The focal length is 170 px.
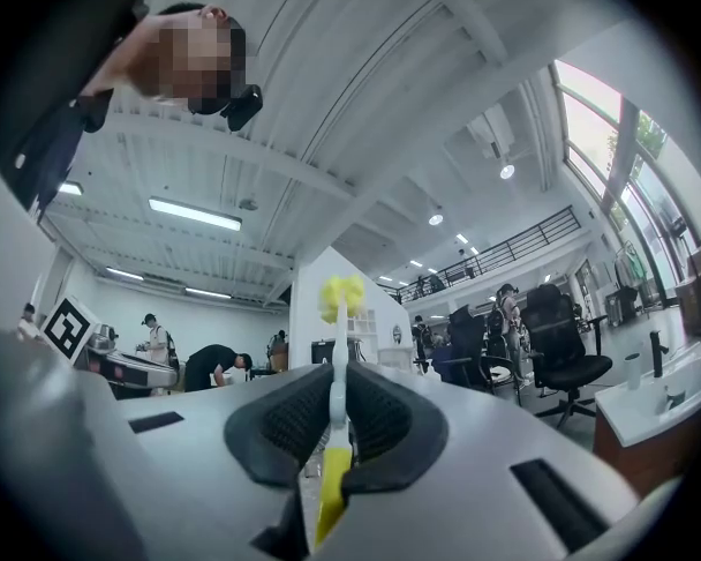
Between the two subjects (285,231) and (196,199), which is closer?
(196,199)

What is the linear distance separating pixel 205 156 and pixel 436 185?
6547 mm

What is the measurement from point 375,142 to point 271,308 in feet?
16.806

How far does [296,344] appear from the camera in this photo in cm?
239.6

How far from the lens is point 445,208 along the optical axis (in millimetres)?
6354

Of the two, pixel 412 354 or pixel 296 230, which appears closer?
pixel 412 354

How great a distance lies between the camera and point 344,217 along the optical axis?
2004 mm

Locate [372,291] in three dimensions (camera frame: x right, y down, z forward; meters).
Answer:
(0.653, 0.318, 5.015)

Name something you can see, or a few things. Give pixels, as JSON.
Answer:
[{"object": "brush", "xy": [344, 293]}]

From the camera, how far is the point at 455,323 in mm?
1617

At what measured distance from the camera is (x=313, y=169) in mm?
1586

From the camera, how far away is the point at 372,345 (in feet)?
13.638

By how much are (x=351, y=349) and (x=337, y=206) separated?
1928 mm

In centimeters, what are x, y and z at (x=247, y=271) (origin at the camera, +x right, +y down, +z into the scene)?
(-239.6, -19.5, 365.9)

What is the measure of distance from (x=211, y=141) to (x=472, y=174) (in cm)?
696.4

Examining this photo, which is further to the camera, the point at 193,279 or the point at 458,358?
the point at 193,279

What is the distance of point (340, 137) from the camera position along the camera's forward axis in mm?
1335

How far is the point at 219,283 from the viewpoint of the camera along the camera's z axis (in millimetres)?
3912
